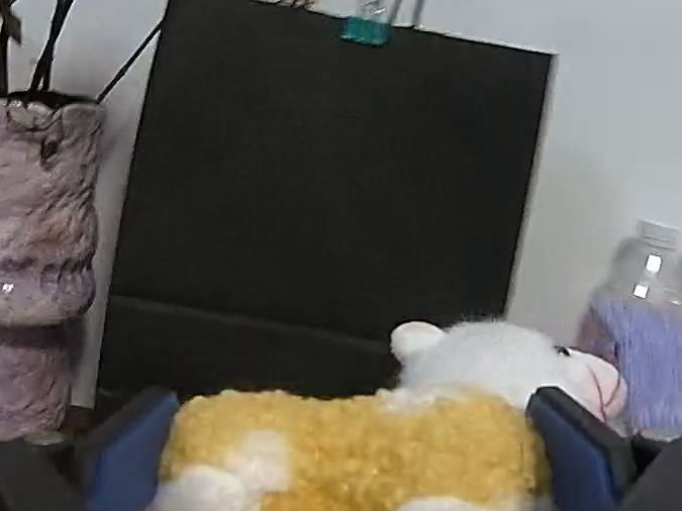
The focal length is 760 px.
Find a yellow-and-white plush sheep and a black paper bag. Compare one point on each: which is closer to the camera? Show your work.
Yellow-and-white plush sheep: at (363, 478), depth ~ 12.7 cm
Black paper bag: at (332, 204), depth ~ 47.9 cm
Compare the depths: 12.7 < 47.9
Answer: yellow-and-white plush sheep
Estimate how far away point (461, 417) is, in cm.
13.7
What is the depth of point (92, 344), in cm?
57.0
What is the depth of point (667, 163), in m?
0.606
